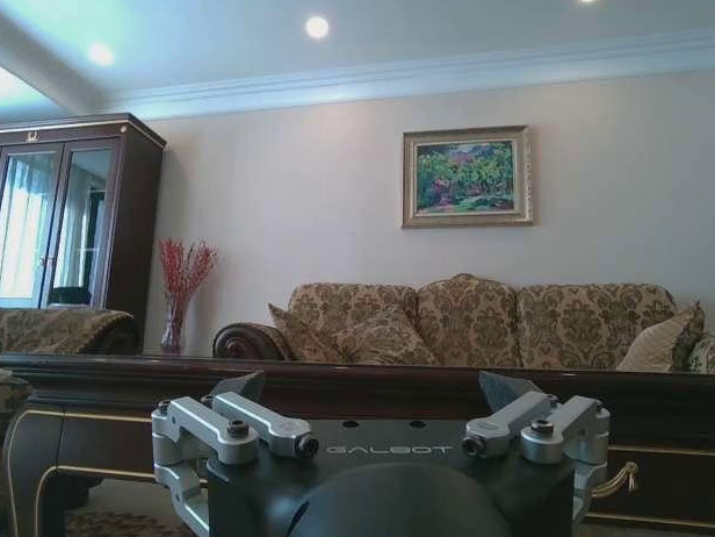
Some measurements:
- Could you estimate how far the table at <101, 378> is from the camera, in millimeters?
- 785 millimeters
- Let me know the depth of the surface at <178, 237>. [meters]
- 3.206 meters
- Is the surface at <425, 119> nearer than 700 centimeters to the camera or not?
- yep
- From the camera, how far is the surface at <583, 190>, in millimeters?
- 2739 millimeters
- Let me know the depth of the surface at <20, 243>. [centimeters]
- 303.3 centimeters
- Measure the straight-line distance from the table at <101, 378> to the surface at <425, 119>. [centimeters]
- 269.6 centimeters
